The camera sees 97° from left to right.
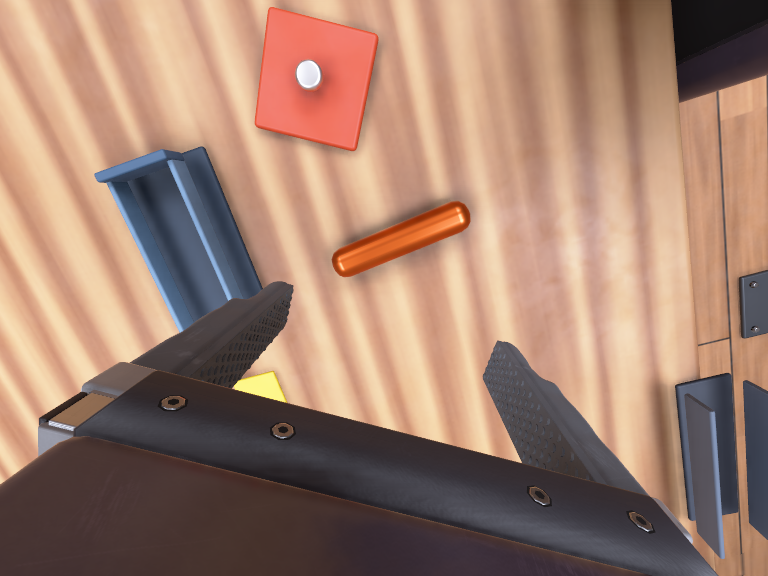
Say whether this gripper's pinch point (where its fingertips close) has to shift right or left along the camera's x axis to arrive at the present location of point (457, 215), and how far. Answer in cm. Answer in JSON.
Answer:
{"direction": "right", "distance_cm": 5.8}

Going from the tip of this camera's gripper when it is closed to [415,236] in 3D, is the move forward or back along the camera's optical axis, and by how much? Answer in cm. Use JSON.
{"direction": "forward", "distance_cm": 10.6}

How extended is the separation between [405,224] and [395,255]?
28 mm

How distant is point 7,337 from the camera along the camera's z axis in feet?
1.188

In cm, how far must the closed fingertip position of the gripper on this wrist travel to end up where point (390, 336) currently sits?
16.3

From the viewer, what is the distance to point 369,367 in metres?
0.356

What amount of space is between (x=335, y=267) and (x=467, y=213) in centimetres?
12.3

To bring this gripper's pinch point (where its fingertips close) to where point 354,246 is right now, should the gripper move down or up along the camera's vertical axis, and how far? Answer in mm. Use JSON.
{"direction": "up", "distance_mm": 60}

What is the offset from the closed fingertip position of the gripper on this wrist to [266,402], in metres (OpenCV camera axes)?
(-0.028, -0.001, -0.114)

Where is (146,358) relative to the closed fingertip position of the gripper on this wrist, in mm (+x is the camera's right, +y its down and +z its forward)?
(-66, -6, -94)

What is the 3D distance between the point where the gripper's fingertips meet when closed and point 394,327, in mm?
160

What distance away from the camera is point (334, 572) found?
4.3cm

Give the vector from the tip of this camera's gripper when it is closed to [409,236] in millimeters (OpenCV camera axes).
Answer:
(18, -68, 106)

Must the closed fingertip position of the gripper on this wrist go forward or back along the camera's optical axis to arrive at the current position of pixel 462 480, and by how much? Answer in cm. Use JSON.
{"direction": "back", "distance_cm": 12.0}

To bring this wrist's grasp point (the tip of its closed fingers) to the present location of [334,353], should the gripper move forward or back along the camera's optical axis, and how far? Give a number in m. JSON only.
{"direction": "forward", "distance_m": 0.169}

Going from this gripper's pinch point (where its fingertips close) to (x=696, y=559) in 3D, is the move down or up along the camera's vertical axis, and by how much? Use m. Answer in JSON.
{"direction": "down", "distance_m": 0.025}

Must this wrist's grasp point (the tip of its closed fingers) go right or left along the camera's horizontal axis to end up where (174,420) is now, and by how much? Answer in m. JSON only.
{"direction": "left", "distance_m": 0.040}

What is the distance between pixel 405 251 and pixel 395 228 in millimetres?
22

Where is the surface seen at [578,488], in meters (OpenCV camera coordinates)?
(0.040, 0.041, 0.071)

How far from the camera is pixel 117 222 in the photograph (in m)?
0.325
